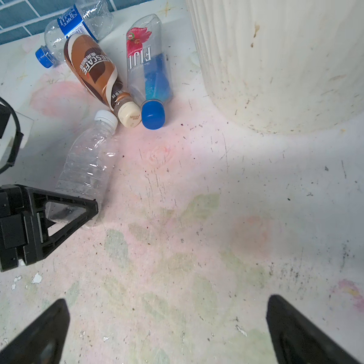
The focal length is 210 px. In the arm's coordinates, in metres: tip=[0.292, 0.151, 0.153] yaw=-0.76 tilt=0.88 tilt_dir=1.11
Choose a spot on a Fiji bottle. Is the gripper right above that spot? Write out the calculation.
Fiji bottle: pixel (148, 69)
Spot straight below the gripper: (207, 288)
Error right in the image ≈ -0.048 m
Error up in the image ≈ 0.243 m
Image right, in the arm's axes = (cos(yaw), sin(yaw)) = (cos(-0.76), sin(-0.76)) = (0.725, -0.689)
Image up, in the arm's axes = (-sin(yaw), cos(yaw)) = (0.689, 0.725)
Move = error right × image right + error up × image up = -0.048 × (0.725, -0.689) + 0.243 × (0.689, 0.725) = (0.133, 0.209) m
Target = tip + move = (0.292, 0.151) + (0.133, 0.209) = (0.425, 0.360) m
Distance to move = √(0.133² + 0.209²) = 0.248 m
Lined up (within 0.02 m)? 0.248 ≥ 0.02, so no
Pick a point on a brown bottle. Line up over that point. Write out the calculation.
Brown bottle: pixel (94, 69)
Spot straight below the gripper: (207, 288)
Error right in the image ≈ -0.131 m
Error up in the image ≈ 0.271 m
Image right, in the arm's axes = (cos(yaw), sin(yaw)) = (cos(-0.76), sin(-0.76)) = (0.725, -0.689)
Image up, in the arm's axes = (-sin(yaw), cos(yaw)) = (0.689, 0.725)
Move = error right × image right + error up × image up = -0.131 × (0.725, -0.689) + 0.271 × (0.689, 0.725) = (0.092, 0.287) m
Target = tip + move = (0.292, 0.151) + (0.092, 0.287) = (0.384, 0.438) m
Distance to move = √(0.092² + 0.287²) = 0.301 m
Already lined up (within 0.02 m)? 0.301 ≥ 0.02, so no
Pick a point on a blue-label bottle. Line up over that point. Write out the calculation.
Blue-label bottle: pixel (74, 25)
Spot straight below the gripper: (207, 288)
Error right in the image ≈ -0.188 m
Error up in the image ≈ 0.388 m
Image right, in the arm's axes = (cos(yaw), sin(yaw)) = (cos(-0.76), sin(-0.76)) = (0.725, -0.689)
Image up, in the arm's axes = (-sin(yaw), cos(yaw)) = (0.689, 0.725)
Move = error right × image right + error up × image up = -0.188 × (0.725, -0.689) + 0.388 × (0.689, 0.725) = (0.131, 0.411) m
Target = tip + move = (0.292, 0.151) + (0.131, 0.411) = (0.423, 0.562) m
Distance to move = √(0.131² + 0.411²) = 0.431 m
Already lined up (within 0.02 m)? 0.431 ≥ 0.02, so no
